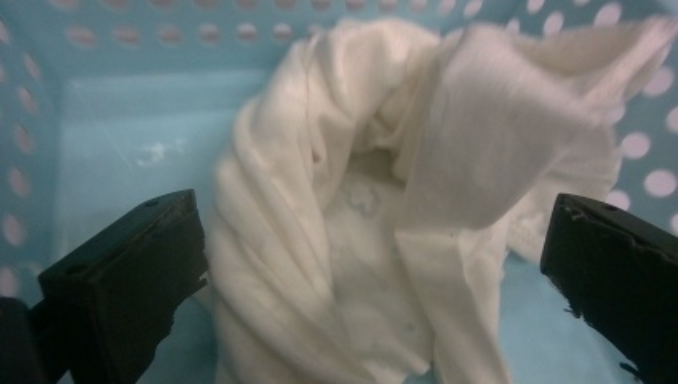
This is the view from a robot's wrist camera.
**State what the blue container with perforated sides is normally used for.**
holding or storing items

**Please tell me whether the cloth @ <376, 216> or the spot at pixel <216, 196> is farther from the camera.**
the cloth @ <376, 216>

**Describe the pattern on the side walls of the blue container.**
rows of rounded holes

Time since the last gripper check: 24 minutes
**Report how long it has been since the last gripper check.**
24 minutes

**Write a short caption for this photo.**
Crumpled white cloth in a blue basket

